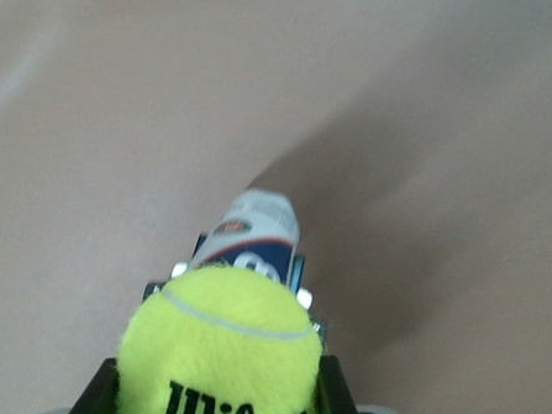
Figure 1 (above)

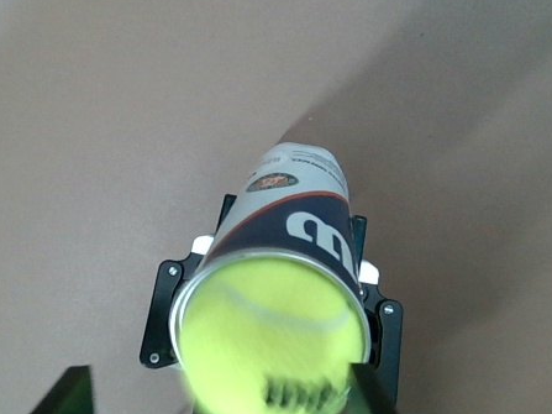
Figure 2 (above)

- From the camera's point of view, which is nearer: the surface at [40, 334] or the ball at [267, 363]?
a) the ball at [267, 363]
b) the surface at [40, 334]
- a
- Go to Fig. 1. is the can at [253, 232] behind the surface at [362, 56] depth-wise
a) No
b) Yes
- a
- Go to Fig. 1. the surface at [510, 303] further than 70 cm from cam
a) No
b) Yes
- a
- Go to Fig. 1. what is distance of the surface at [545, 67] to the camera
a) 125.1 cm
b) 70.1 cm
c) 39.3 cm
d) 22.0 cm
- c
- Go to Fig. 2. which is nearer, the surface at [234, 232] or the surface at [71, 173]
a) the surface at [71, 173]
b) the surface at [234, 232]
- b
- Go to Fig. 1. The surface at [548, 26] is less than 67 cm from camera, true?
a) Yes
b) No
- a
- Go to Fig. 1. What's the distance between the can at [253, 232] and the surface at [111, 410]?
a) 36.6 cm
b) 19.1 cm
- b
